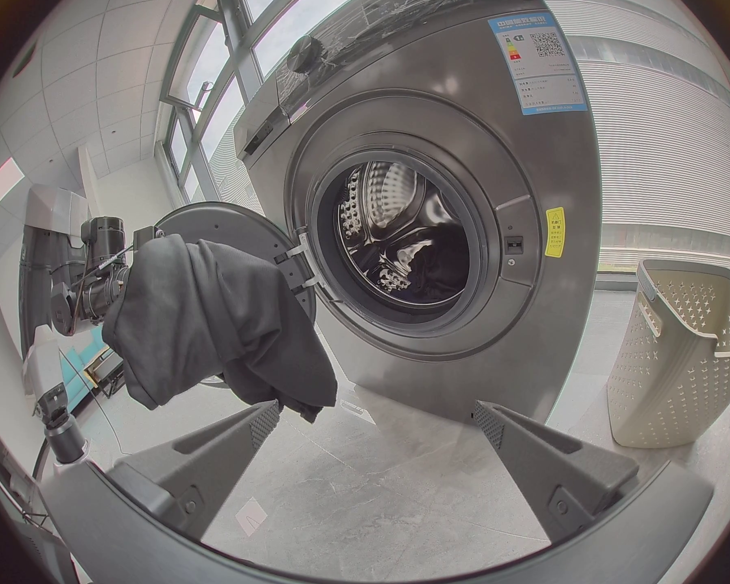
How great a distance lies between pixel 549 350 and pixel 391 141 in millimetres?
360

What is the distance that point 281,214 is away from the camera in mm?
439

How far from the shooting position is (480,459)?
1.186ft

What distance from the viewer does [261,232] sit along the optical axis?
392mm

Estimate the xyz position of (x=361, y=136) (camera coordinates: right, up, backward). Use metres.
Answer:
(-0.005, 0.212, -0.252)

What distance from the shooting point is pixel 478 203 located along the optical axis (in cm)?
21.7

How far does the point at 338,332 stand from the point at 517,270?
44.4cm

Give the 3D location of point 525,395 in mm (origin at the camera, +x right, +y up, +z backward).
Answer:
(288, -185, -295)

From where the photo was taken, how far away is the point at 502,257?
230mm

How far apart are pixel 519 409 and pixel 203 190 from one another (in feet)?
10.69

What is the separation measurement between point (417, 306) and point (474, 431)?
0.36 m

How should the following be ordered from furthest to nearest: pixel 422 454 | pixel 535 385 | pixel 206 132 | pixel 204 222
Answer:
pixel 206 132 → pixel 422 454 → pixel 204 222 → pixel 535 385

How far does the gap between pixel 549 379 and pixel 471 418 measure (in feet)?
0.78

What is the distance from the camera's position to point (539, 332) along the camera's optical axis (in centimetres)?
23.4

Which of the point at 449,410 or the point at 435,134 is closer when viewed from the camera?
the point at 435,134

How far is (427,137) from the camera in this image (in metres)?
0.21

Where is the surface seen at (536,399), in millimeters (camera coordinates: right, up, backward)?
(306, -192, -284)

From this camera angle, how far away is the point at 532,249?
0.653 ft

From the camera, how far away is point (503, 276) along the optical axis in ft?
0.78

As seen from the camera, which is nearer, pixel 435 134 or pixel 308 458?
pixel 435 134

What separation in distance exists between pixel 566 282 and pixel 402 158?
248mm

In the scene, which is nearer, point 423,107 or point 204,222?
point 423,107

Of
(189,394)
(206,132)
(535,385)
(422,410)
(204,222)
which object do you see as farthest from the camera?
(206,132)
